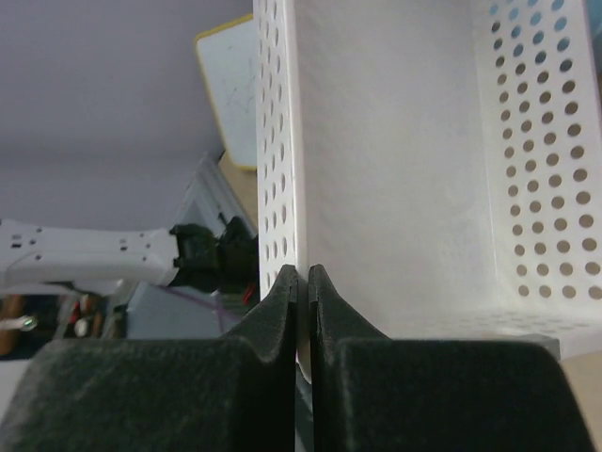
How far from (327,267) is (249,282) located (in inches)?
15.58

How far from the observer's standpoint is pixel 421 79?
24.2cm

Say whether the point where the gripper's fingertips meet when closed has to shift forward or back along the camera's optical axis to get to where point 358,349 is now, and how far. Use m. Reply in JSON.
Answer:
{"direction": "back", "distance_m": 0.116}

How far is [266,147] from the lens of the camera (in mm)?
177

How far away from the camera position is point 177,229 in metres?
0.498

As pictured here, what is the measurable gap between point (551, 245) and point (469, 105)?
107 mm

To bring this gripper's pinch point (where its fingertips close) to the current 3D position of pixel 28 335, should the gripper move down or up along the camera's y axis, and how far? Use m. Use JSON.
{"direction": "down", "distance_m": 0.359}

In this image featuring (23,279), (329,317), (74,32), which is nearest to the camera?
(329,317)

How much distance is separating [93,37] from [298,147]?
572 millimetres

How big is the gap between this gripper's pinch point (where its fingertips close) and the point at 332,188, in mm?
75

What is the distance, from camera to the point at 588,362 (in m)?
0.295

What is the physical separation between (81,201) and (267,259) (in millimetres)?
687

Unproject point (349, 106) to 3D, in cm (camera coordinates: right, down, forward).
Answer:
(2.5, -7.5, 22.2)

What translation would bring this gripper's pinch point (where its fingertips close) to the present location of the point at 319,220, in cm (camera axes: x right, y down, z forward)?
(0.8, -2.1, 5.6)

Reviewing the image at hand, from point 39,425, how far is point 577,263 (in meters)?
0.255

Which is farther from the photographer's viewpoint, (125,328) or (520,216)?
(125,328)

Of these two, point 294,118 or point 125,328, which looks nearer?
point 294,118

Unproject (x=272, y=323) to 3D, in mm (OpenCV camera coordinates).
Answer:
(-8, 21, 85)

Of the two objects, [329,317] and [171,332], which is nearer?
[329,317]

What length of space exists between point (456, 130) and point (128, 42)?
0.551 meters

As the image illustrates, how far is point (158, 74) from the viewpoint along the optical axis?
62.6 centimetres

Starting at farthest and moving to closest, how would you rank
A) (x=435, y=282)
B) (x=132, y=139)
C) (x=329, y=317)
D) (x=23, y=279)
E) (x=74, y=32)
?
(x=132, y=139) > (x=74, y=32) > (x=23, y=279) > (x=435, y=282) > (x=329, y=317)

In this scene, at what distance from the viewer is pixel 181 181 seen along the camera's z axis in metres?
0.794

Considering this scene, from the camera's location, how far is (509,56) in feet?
0.796

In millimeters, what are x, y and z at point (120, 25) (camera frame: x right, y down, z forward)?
(-284, -312, 555)

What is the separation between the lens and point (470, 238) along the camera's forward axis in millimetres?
242

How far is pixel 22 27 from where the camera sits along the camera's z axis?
1.650 ft
